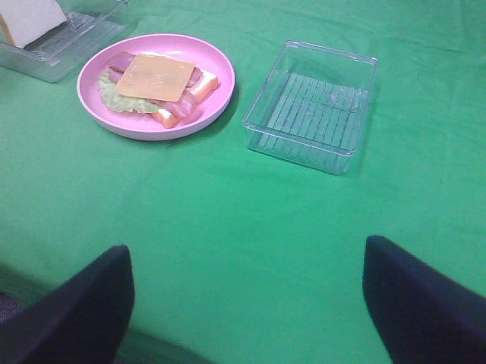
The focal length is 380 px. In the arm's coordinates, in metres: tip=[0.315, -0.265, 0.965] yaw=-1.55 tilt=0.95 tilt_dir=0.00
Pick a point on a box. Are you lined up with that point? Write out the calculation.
Box: pixel (310, 105)
Where the gripper would land if lowered straight down: (228, 362)
Gap right in the image ≈ 0.112 m
Gap up in the image ≈ 0.322 m
Image right, in the arm's axes = (cos(yaw), sin(yaw)) = (cos(-1.55), sin(-1.55)) = (0.021, -1.000)
Image up, in the arm's axes = (-sin(yaw), cos(yaw)) = (1.000, 0.021)
Move = gap right × image right + gap up × image up = 0.112 × (0.021, -1.000) + 0.322 × (1.000, 0.021) = (0.324, -0.105) m
Target = tip + move = (0.315, -0.265) + (0.324, -0.105) = (0.639, -0.370) m
Distance to move = √(0.324² + (-0.105)²) = 0.341 m
Lined up (within 0.02 m)? 0.341 ≥ 0.02, so no
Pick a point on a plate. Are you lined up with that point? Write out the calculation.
Plate: pixel (90, 105)
Where the gripper would land if lowered straight down: (228, 362)
Gap right in the image ≈ -0.176 m
Gap up in the image ≈ 0.294 m
Image right, in the arm's axes = (cos(yaw), sin(yaw)) = (cos(-1.55), sin(-1.55)) = (0.021, -1.000)
Image up, in the arm's axes = (-sin(yaw), cos(yaw)) = (1.000, 0.021)
Move = gap right × image right + gap up × image up = -0.176 × (0.021, -1.000) + 0.294 × (1.000, 0.021) = (0.290, 0.182) m
Target = tip + move = (0.315, -0.265) + (0.290, 0.182) = (0.605, -0.083) m
Distance to move = √(0.290² + 0.182²) = 0.342 m
Lined up (within 0.02 m)? 0.342 ≥ 0.02, so no
